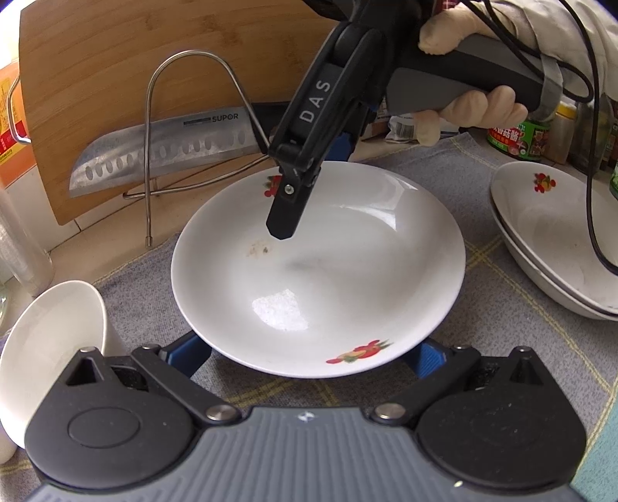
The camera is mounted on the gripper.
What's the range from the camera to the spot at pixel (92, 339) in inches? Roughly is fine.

6 in

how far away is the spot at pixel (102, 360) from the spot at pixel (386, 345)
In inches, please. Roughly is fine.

4 in

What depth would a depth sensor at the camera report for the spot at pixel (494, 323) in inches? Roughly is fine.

6 in

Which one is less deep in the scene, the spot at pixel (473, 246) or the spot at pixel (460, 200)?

the spot at pixel (473, 246)

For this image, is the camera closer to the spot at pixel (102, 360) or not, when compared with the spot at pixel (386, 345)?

yes

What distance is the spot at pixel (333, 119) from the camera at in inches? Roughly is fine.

4 in

